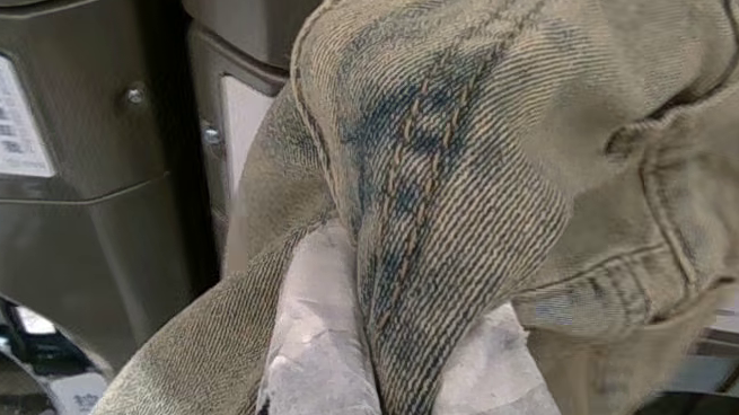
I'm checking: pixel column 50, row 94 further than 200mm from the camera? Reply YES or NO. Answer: YES
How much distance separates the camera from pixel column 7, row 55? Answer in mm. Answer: about 339mm
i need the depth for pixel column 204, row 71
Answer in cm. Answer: about 33.8cm
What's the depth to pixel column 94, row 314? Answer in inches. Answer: about 20.5in
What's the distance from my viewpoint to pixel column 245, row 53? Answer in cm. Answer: about 31.0cm
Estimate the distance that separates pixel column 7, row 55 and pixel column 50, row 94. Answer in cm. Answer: about 2.8cm
